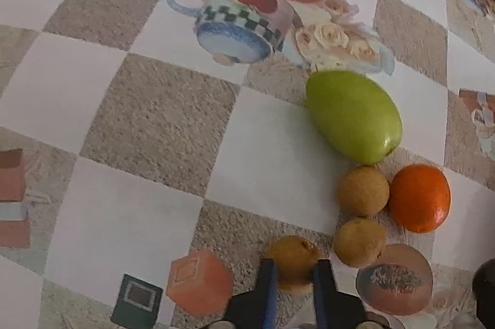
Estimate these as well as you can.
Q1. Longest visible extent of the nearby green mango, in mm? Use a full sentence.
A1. The object referred to as the nearby green mango is roughly 53 millimeters long.

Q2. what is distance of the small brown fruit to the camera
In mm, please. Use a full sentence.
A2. The small brown fruit is at a depth of 130 millimeters.

